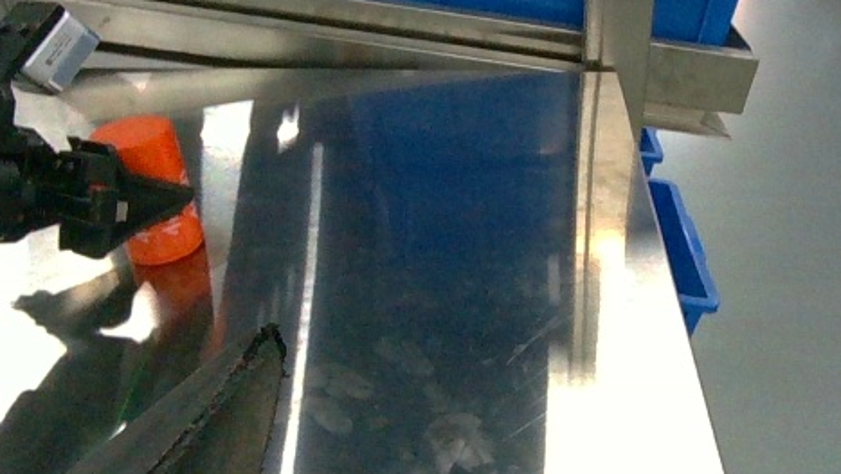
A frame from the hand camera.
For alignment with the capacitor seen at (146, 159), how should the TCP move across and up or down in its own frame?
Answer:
left: 21.7 cm, down: 12.4 cm
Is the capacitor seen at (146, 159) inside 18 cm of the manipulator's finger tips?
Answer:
no
